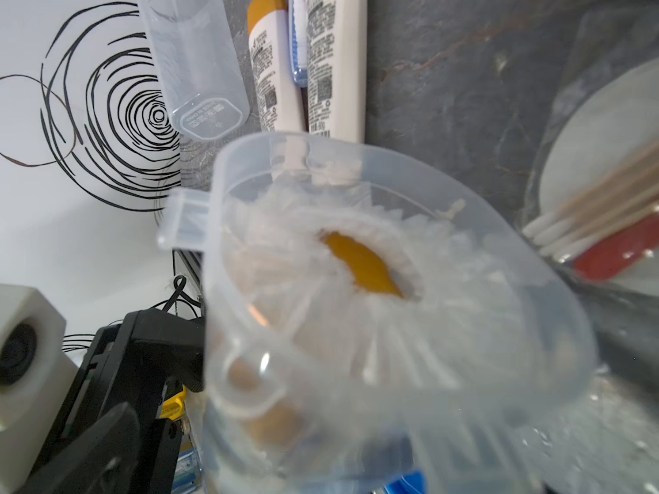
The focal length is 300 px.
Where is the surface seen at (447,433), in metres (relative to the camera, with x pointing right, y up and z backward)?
(0.032, -0.049, -0.090)

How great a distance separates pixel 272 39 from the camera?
0.637ft

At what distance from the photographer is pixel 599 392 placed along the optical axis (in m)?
0.115

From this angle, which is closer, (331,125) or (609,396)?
(609,396)

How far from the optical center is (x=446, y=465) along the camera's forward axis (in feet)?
0.289

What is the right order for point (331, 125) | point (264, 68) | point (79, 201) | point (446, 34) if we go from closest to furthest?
point (446, 34) → point (331, 125) → point (264, 68) → point (79, 201)

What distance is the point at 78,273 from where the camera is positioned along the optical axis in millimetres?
503

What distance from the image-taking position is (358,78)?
15.3cm

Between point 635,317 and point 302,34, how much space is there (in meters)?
0.189

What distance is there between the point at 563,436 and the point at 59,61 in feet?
2.102

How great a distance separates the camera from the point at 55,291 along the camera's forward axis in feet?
1.606

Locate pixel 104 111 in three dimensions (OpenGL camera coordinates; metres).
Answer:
(-0.374, 0.211, -0.441)

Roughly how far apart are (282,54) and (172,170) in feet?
1.474

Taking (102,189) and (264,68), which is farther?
(102,189)

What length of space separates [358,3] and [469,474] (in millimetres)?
177

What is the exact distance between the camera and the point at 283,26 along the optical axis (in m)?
0.192

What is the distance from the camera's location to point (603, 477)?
4.64 inches

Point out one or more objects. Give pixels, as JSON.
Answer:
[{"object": "tan cap", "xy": [364, 264]}]
